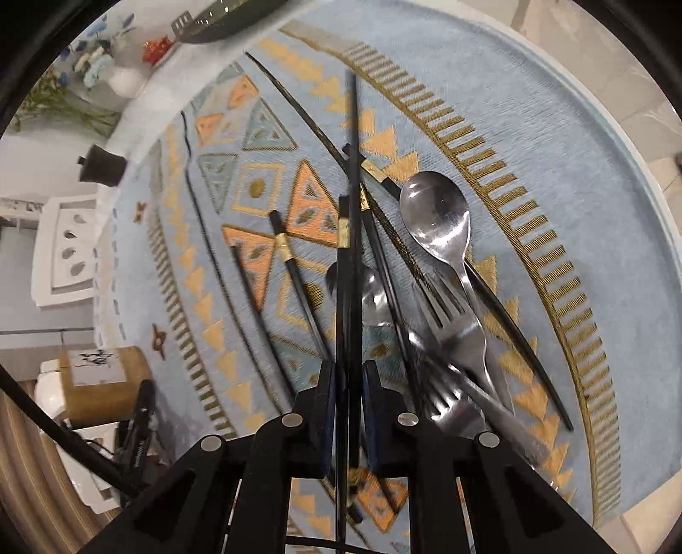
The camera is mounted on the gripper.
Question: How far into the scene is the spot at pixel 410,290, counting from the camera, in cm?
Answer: 14.6 cm

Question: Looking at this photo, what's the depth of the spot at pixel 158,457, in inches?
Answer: 10.0 in

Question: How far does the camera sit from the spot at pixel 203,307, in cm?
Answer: 21.8 cm

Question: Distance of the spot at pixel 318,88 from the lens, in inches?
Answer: 7.0 in

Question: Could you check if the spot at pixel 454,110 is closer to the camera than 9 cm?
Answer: No

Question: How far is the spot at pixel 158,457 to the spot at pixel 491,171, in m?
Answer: 0.479 m

